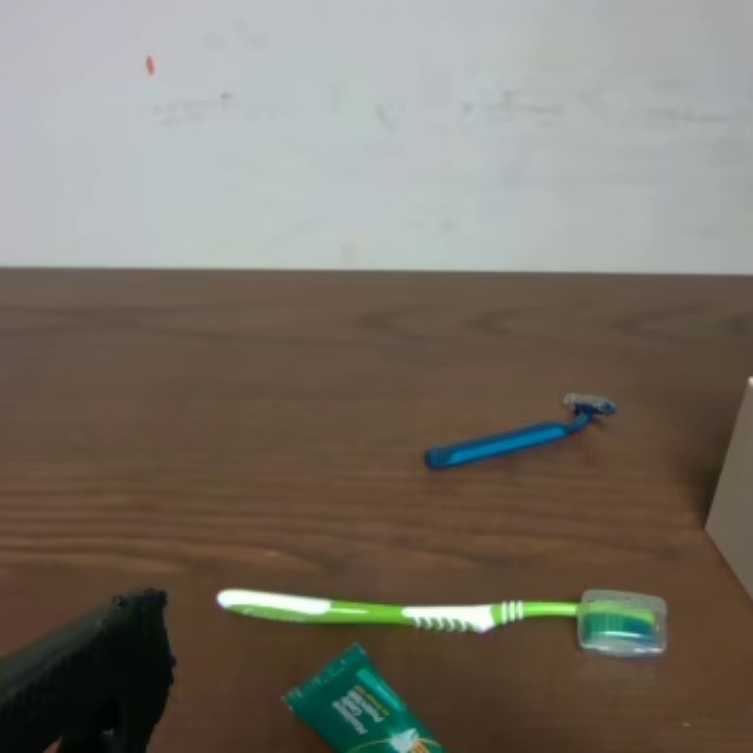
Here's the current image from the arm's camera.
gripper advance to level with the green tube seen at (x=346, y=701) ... 102 mm
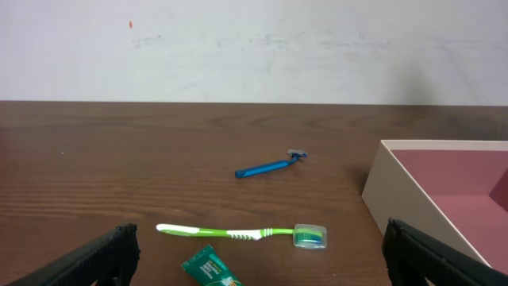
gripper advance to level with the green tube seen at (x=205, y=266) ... 101 mm
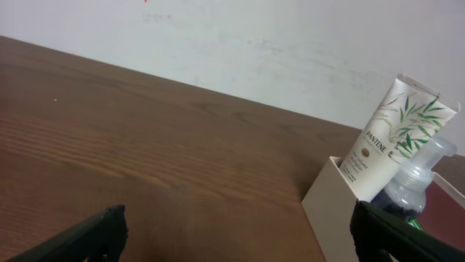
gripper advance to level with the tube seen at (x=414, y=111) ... 137 mm
